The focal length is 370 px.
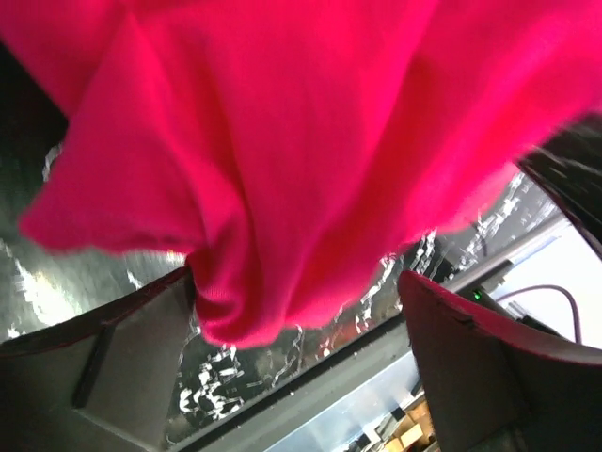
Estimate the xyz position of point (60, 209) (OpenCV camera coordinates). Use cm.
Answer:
(-6.2, -0.5, 9.4)

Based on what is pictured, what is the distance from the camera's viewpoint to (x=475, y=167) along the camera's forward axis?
108 mm

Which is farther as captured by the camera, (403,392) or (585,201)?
(403,392)

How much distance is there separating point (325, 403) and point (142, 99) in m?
0.469

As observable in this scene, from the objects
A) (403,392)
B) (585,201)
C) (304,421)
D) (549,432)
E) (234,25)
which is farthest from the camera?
(403,392)

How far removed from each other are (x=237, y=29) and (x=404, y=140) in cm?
5.2

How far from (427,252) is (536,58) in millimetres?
267

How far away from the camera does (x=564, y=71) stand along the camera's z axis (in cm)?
10.4

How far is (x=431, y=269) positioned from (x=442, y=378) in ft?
0.997

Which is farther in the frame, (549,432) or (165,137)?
(165,137)

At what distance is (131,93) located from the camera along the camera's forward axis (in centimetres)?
8.9

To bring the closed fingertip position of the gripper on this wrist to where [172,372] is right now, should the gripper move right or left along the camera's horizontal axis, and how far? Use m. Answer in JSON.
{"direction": "left", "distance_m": 0.042}

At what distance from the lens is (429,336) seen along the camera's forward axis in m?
0.112

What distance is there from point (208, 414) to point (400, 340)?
27.6 cm

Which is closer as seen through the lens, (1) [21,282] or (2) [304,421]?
(1) [21,282]

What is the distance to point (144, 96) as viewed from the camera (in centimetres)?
9.0

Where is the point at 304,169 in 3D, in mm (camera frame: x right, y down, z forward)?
(0, -16, 100)

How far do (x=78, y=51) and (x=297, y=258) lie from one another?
0.255 ft

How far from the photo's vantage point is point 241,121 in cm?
9.7

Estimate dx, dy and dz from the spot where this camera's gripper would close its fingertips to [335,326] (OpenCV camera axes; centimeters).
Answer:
(3.2, 7.0, 18.8)

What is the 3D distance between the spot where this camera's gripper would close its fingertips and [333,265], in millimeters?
42

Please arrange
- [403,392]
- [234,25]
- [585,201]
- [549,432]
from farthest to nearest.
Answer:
1. [403,392]
2. [585,201]
3. [234,25]
4. [549,432]

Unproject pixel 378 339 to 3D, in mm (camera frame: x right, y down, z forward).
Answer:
(90, 130, 432)

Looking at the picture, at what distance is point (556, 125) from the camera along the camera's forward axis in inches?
4.38

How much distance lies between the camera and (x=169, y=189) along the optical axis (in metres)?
0.097

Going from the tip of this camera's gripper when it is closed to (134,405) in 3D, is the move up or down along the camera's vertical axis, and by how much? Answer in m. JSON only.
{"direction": "down", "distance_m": 0.026}

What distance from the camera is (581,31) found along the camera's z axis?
99 mm
